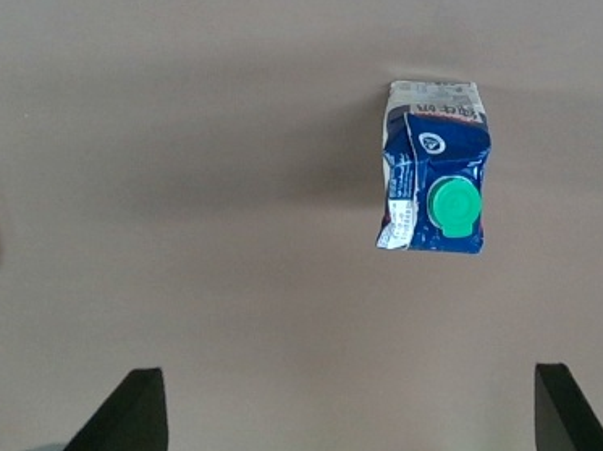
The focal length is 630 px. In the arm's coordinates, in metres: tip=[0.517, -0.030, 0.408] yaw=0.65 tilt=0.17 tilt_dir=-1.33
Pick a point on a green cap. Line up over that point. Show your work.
Green cap: at (455, 201)
Where the gripper would land: (393, 153)
Error right in the picture: about 0.036 m
Error up in the picture: about -0.030 m
Picture right, in the arm's axes = (cos(yaw), sin(yaw)) = (cos(0.65), sin(0.65)) = (0.796, 0.605)
Picture up, in the arm's axes = (-sin(yaw), cos(yaw)) = (-0.605, 0.796)
Move = error right * picture right + error up * picture up = 0.036 * (0.796, 0.605) + (-0.030) * (-0.605, 0.796) = (0.047, -0.002) m
New position = tip + move = (0.517, -0.030) + (0.047, -0.002) = (0.564, -0.032) m
Distance to move = sqrt(0.047^2 + (-0.002)^2) = 0.047 m
Lined up already (within 0.02 m)? 0.047 >= 0.02, so no
